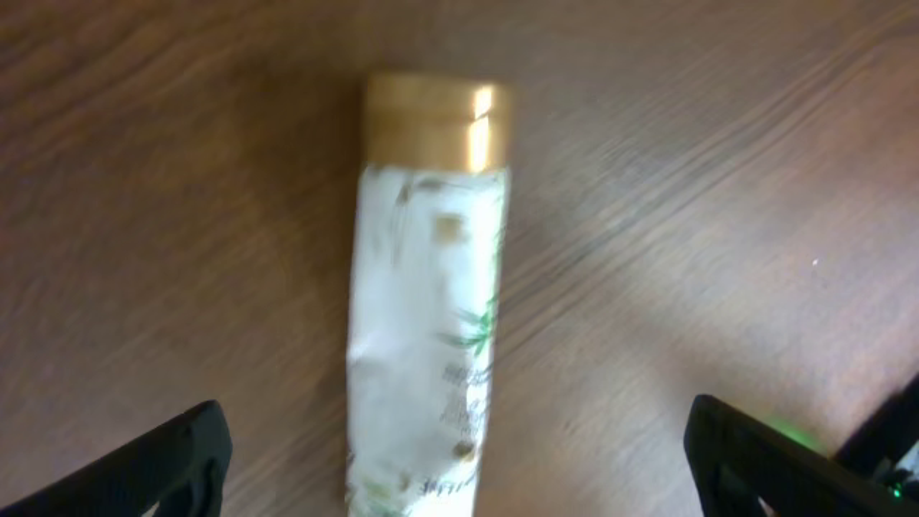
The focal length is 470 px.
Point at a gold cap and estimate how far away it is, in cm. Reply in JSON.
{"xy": [435, 117], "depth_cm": 13.5}
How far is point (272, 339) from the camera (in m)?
0.17
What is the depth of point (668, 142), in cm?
23.2
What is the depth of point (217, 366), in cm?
16.9
